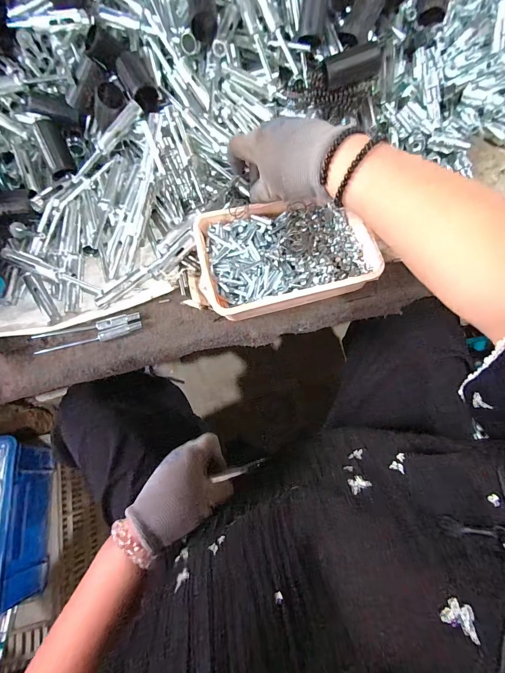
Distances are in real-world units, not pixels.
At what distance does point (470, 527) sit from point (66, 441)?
19.26 inches

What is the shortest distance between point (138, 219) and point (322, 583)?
1.364 ft

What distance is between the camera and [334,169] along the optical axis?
0.918ft

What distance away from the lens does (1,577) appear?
457mm

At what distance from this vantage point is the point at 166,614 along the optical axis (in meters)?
0.248

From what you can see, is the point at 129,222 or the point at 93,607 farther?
the point at 129,222

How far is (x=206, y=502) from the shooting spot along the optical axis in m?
0.339

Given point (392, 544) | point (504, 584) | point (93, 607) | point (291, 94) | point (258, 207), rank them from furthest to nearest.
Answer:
point (291, 94)
point (258, 207)
point (93, 607)
point (392, 544)
point (504, 584)

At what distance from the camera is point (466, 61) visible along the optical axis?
0.430 metres

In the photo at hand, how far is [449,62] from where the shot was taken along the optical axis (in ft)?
1.413

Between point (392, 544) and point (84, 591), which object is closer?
point (392, 544)

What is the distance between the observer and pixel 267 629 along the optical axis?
8.19 inches

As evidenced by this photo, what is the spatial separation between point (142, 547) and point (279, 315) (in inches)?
10.80

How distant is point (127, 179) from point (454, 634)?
525 mm

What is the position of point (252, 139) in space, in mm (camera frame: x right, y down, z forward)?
(0, -196, 315)

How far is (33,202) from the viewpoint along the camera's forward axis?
0.402 m

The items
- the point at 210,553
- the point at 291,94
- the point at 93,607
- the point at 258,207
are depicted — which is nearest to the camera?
the point at 210,553

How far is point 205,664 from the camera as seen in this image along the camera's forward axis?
20.0 centimetres

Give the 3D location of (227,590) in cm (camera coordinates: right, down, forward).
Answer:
(-1.9, 18.6, 23.2)

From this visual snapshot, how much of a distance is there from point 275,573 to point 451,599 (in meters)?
0.112

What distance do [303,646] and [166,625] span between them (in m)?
0.106

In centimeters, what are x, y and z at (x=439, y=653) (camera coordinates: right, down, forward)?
(10.2, 17.3, 17.4)
